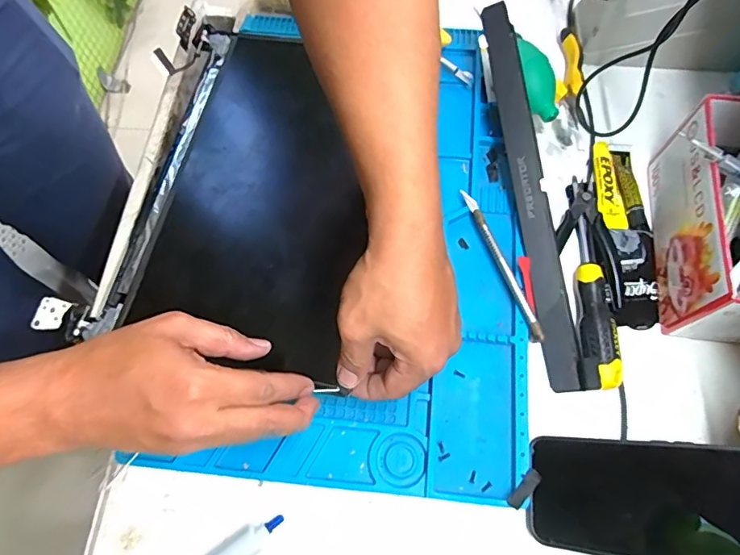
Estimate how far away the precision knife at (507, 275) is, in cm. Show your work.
Opposite edges: (465, 192), (541, 342)
Actual size parallel to the image plane ≈ 14.6 cm
Size in pixels = √((541 - 465)² + (342 - 192)²) = 168 px
Focal length ≈ 480 px
Depth = focal length × actual size / size in pixels = 480 × 14.6 / 168 = 41.7 cm
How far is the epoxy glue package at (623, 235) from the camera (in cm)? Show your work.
Opposite edges: (606, 143), (637, 329)
Actual size parallel to the image plane ≈ 17.1 cm
Size in pixels = √((637 - 606)² + (329 - 143)²) = 189 px
Depth = focal length × actual size / size in pixels = 480 × 17.1 / 189 = 43.4 cm
